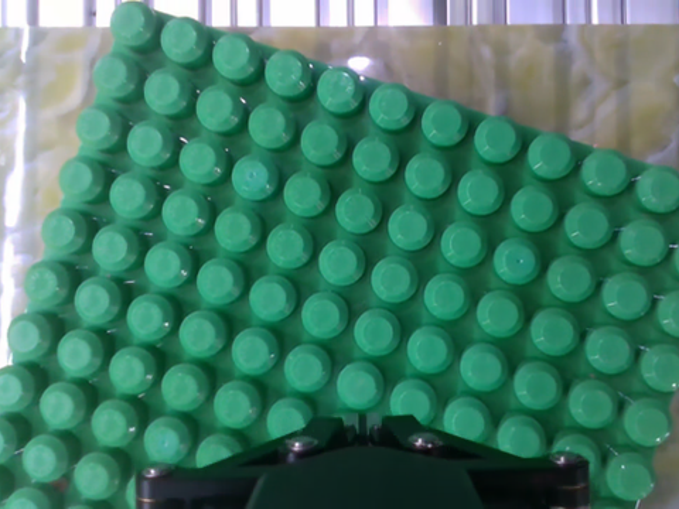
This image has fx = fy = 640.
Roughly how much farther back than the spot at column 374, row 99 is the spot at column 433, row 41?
around 0.061 m

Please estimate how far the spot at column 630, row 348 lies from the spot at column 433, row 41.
around 0.233 m

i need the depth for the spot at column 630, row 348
around 0.351 m

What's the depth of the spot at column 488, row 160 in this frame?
around 0.361 m

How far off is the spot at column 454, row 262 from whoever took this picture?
around 0.360 m

